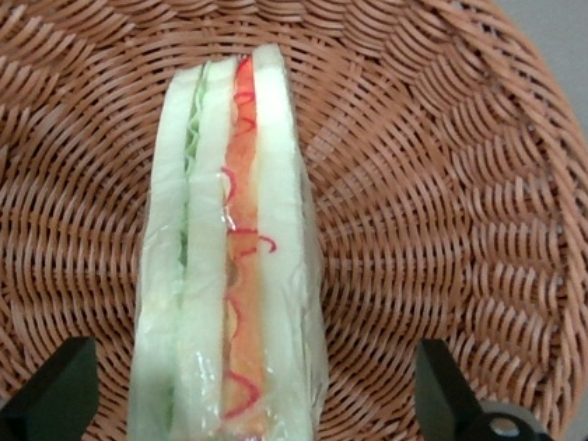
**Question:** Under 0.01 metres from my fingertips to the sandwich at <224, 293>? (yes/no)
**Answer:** no

